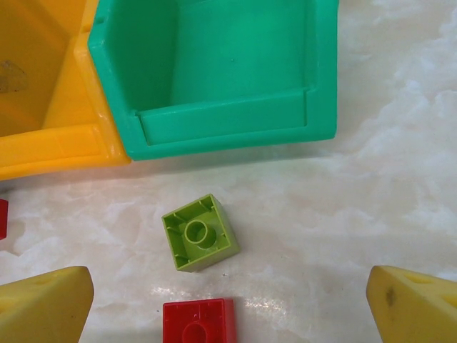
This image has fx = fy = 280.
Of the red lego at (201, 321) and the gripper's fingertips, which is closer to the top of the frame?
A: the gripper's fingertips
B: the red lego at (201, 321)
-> A
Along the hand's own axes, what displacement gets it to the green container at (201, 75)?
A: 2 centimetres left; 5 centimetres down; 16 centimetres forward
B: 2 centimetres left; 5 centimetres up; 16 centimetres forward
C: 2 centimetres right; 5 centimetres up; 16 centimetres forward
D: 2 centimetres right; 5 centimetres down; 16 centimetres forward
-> B
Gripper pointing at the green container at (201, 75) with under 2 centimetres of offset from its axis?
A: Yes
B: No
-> B
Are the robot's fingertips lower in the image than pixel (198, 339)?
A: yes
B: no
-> B
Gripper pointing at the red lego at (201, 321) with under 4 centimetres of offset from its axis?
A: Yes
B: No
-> B
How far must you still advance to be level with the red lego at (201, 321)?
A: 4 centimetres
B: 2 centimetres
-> B
